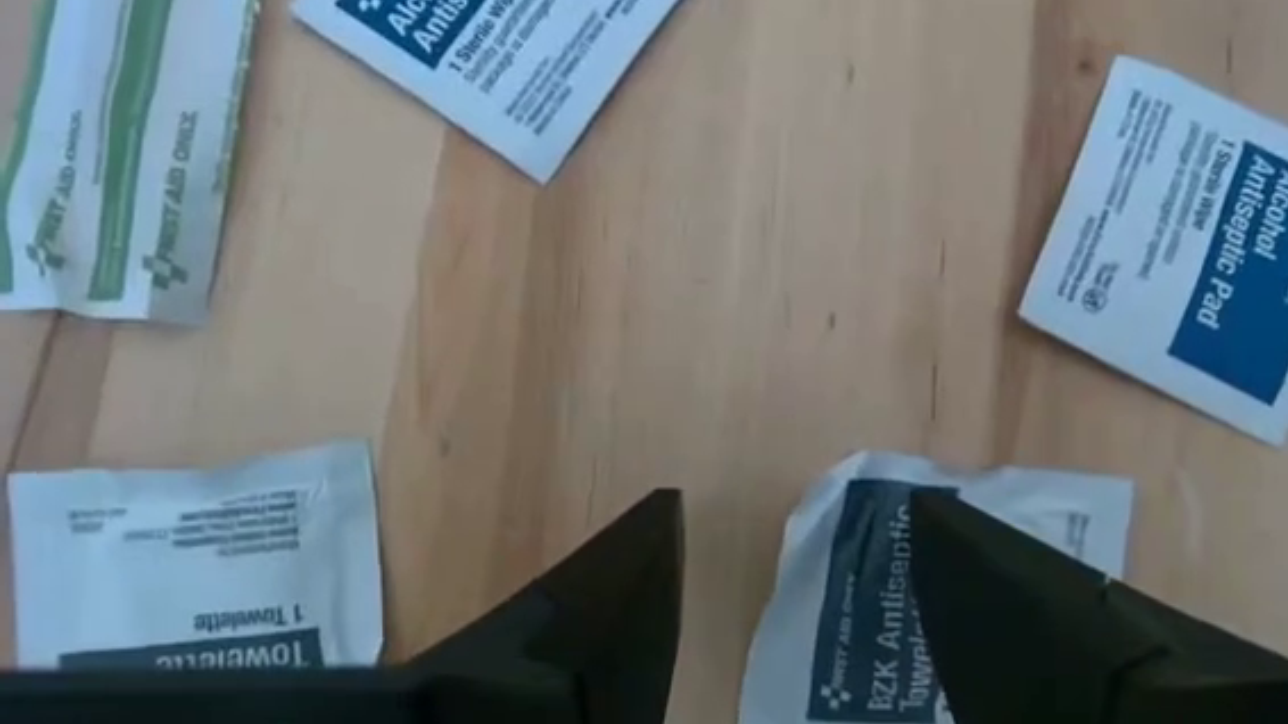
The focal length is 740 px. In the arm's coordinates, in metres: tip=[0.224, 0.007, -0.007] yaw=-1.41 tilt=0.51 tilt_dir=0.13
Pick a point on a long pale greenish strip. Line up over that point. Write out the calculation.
Long pale greenish strip: pixel (149, 17)
Spot straight below the gripper: (800, 526)
Gap right in the image ~ -0.104 m
Gap up in the image ~ 0.080 m
Image right, in the arm's axes = (cos(yaw), sin(yaw)) = (cos(-1.41), sin(-1.41)) = (0.160, -0.987)
Image up, in the arm's axes = (-sin(yaw), cos(yaw)) = (0.987, 0.160)
Move = gap right * image right + gap up * image up = -0.104 * (0.160, -0.987) + 0.080 * (0.987, 0.160) = (0.062, 0.115) m
Target = tip + move = (0.224, 0.007) + (0.062, 0.115) = (0.286, 0.122) m
Length of the move = sqrt(0.062**2 + 0.115**2) = 0.131 m
Lined up before moving (within 0.02 m)? 0.131 >= 0.02, so no
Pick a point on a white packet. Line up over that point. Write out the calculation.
White packet: pixel (194, 570)
Spot straight below the gripper: (800, 526)
Gap right in the image ~ -0.089 m
Gap up in the image ~ -0.007 m
Image right, in the arm's axes = (cos(yaw), sin(yaw)) = (cos(-1.41), sin(-1.41)) = (0.160, -0.987)
Image up, in the arm's axes = (-sin(yaw), cos(yaw)) = (0.987, 0.160)
Move = gap right * image right + gap up * image up = -0.089 * (0.160, -0.987) + (-0.007) * (0.987, 0.160) = (-0.021, 0.087) m
Target = tip + move = (0.224, 0.007) + (-0.021, 0.087) = (0.203, 0.094) m
Length of the move = sqrt((-0.021)**2 + 0.087**2) = 0.089 m
Lined up before moving (within 0.02 m)? 0.089 >= 0.02, so no
